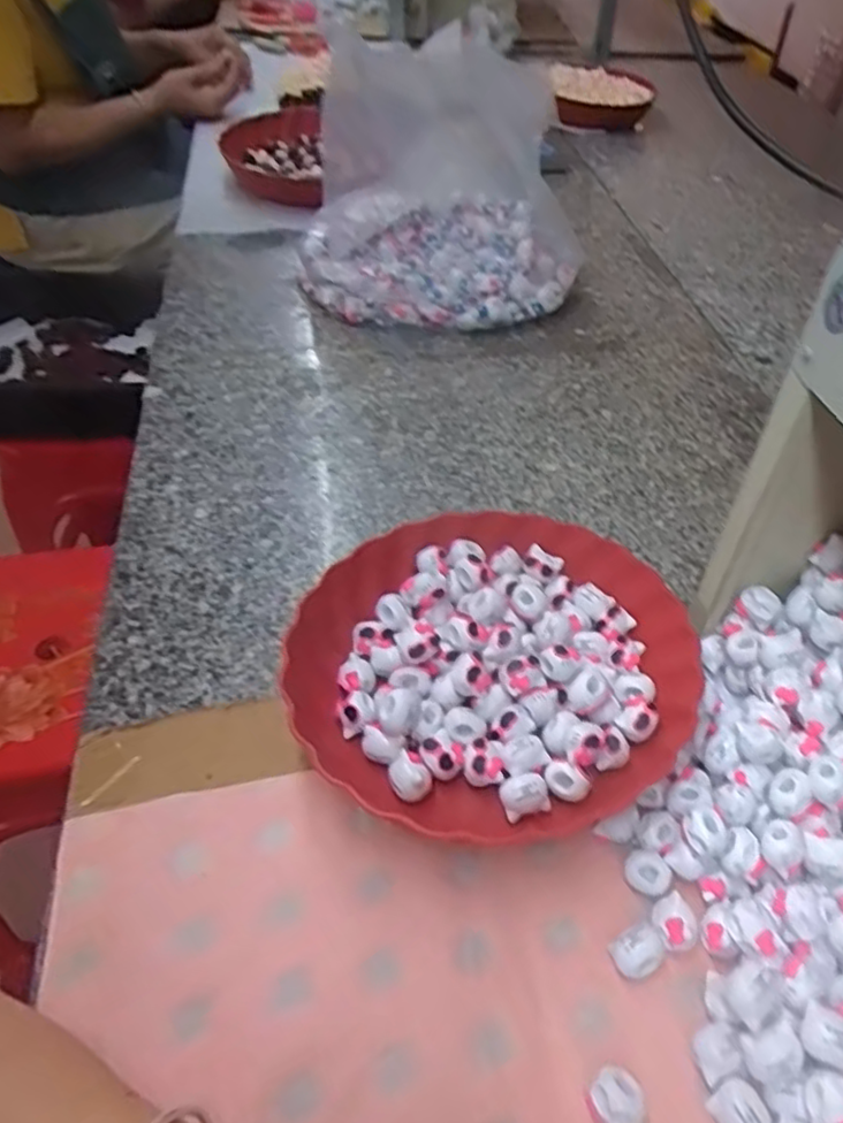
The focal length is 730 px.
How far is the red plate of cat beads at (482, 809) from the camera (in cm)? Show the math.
Endpoints: (279, 676), (703, 676)
True size ≈ 27.2 cm
Size in pixels = 703 - 279 = 424 px
Distance = focal length * true size / size in pixels = 730 * 27.2 / 424 = 46.8 cm
